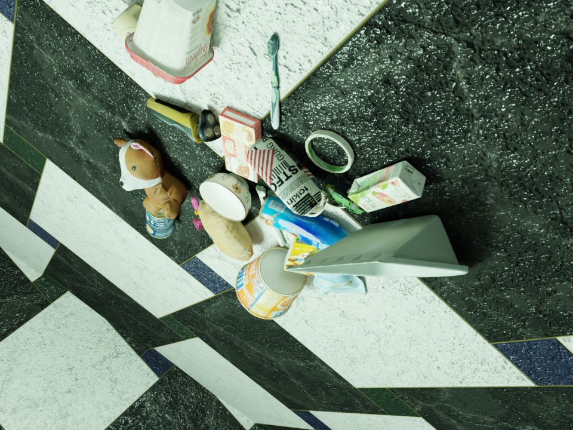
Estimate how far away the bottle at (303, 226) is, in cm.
107.8
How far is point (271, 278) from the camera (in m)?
1.207
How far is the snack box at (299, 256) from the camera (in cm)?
116.9
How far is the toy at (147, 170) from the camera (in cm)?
123.3
